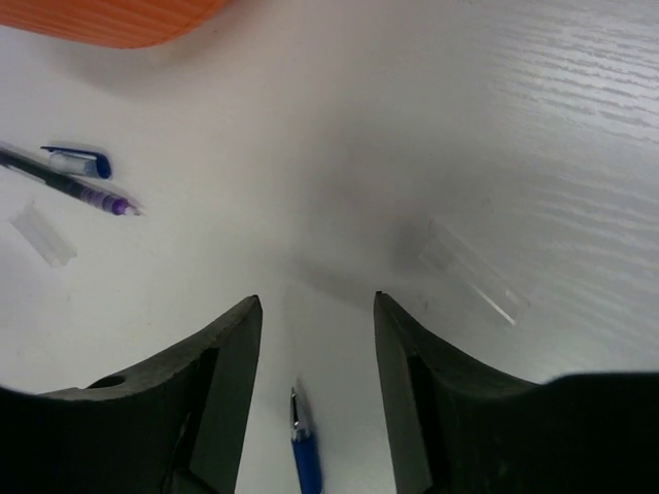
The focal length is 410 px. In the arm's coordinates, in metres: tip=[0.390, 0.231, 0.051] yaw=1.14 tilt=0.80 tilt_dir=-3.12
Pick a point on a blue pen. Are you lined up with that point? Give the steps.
Blue pen: pixel (303, 439)
Going straight down, the gripper lands at: (340, 288)
Error right in the image ≈ -0.020 m
Error up in the image ≈ -0.075 m
Image right, in the arm's axes = (cos(yaw), sin(yaw)) = (cos(1.14), sin(1.14)) = (0.418, 0.909)
Image up, in the arm's axes = (-sin(yaw), cos(yaw)) = (-0.909, 0.418)
Move = error right × image right + error up × image up = -0.020 × (0.418, 0.909) + (-0.075) × (-0.909, 0.418) = (0.060, -0.050) m
Goal = tip + move = (0.390, 0.231) + (0.060, -0.050) = (0.450, 0.181) m
Length of the move = √(0.060² + (-0.050)²) = 0.078 m
Lined up (within 0.02 m)? 0.078 ≥ 0.02, so no
